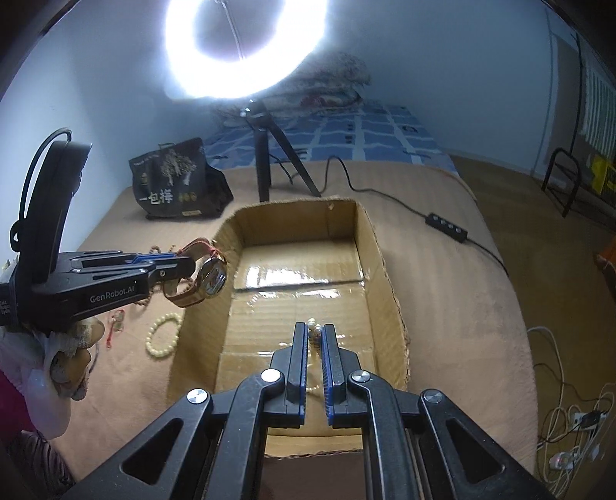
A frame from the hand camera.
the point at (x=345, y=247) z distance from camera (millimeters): 304
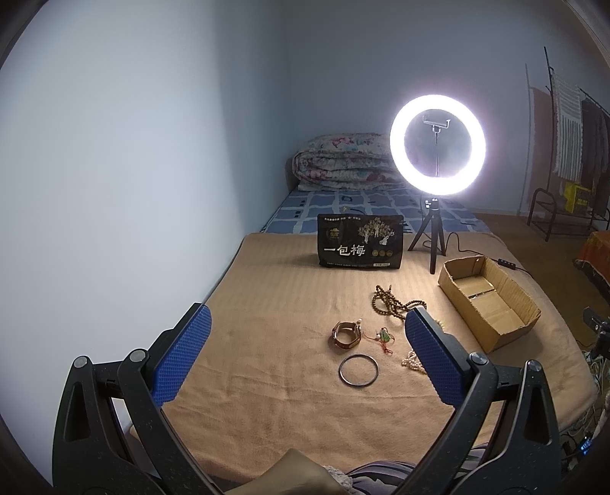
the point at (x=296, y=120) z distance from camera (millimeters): 1567
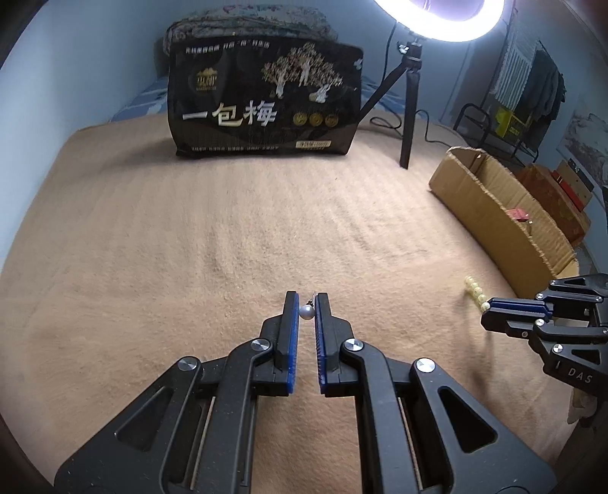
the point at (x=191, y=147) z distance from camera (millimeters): 250
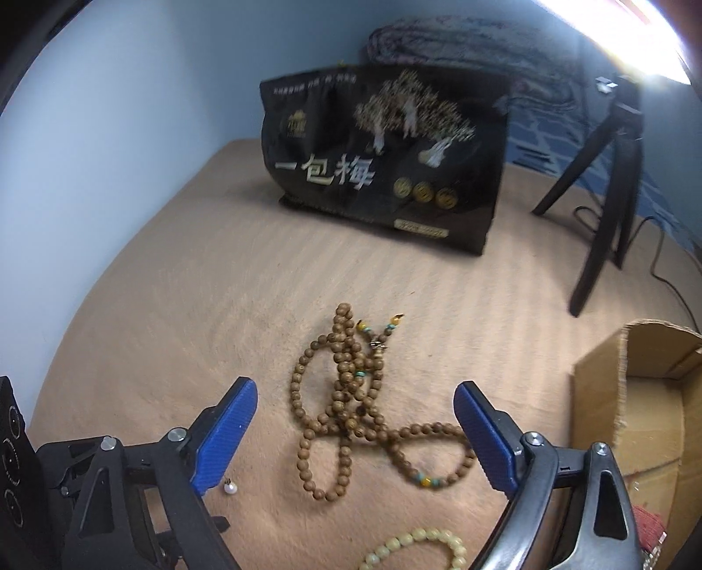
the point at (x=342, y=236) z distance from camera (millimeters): 250
